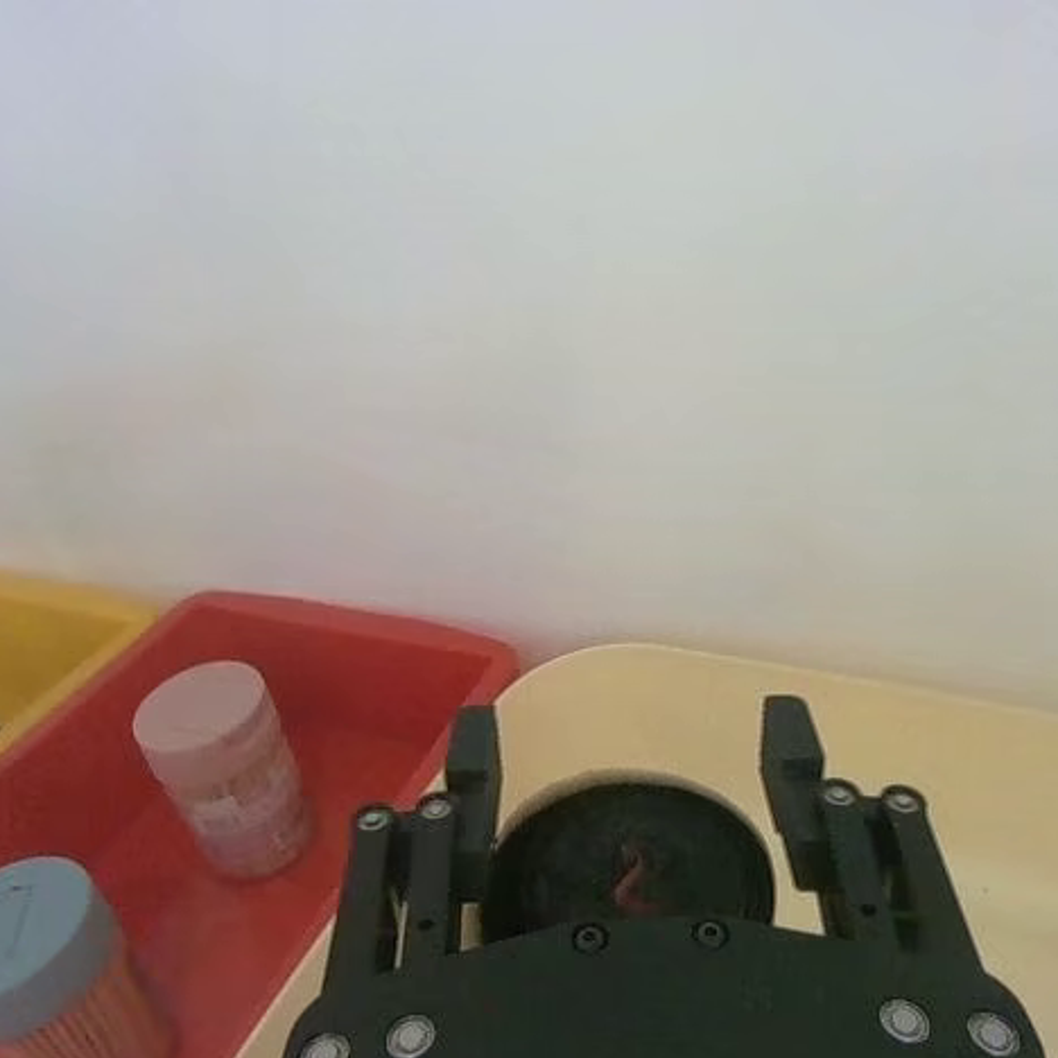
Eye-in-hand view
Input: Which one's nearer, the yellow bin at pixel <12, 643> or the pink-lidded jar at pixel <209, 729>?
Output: The pink-lidded jar
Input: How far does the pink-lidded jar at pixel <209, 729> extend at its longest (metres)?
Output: About 0.091 metres
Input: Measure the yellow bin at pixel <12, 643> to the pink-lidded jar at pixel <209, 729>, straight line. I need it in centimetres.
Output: About 21.0 centimetres
